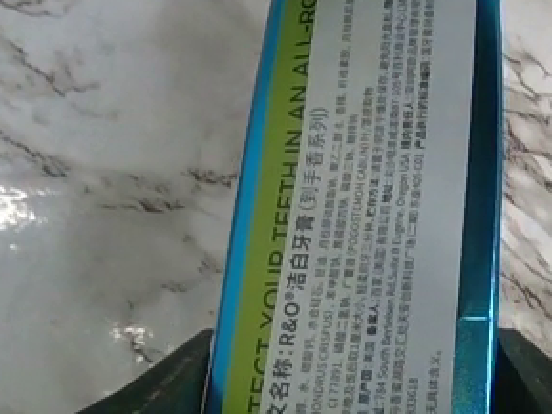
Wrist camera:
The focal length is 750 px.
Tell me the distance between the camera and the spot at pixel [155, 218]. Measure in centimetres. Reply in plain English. The spot at pixel [155, 218] sits 24.2 centimeters from the camera.
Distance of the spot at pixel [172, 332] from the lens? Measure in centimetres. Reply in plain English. The distance between the camera and the spot at pixel [172, 332] comes out to 23.2 centimeters.
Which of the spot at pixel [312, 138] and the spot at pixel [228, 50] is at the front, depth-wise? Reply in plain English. Comparing the spot at pixel [312, 138] and the spot at pixel [228, 50], the smaller distance from the camera belongs to the spot at pixel [312, 138].
